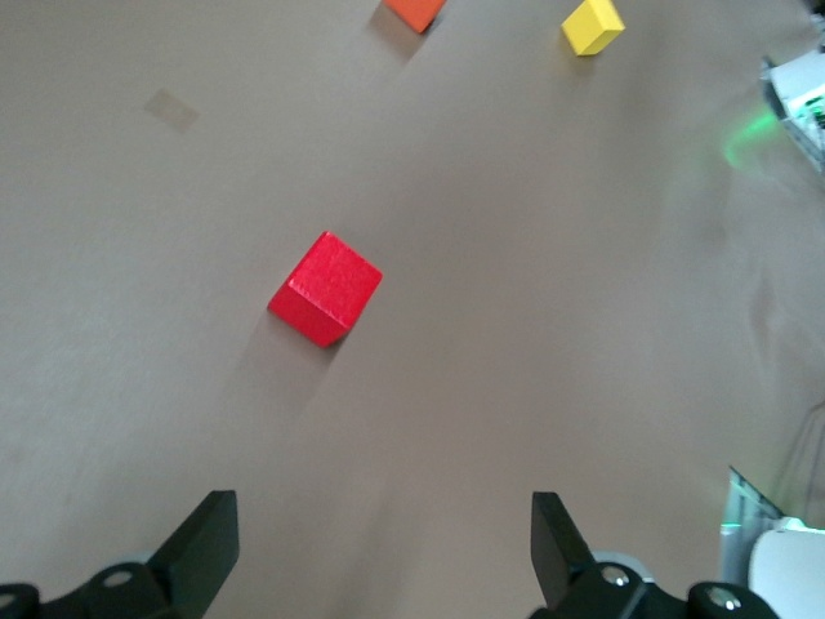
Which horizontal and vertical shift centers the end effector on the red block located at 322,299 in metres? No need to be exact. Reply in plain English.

The move is 0.05 m left and 0.06 m up.

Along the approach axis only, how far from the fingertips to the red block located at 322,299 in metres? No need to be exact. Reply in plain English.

Approximately 0.15 m.

